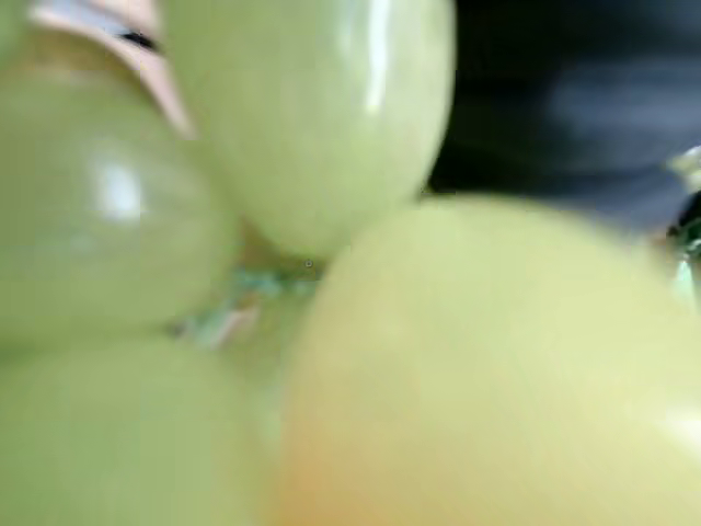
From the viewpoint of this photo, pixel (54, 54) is 6.4cm away.
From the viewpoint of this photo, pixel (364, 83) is 6.2cm away.
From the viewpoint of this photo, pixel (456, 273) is 6.4cm away.
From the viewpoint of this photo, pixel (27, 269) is 4.8cm away.
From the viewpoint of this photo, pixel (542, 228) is 7.0cm away.
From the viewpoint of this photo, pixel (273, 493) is 6.5cm away.
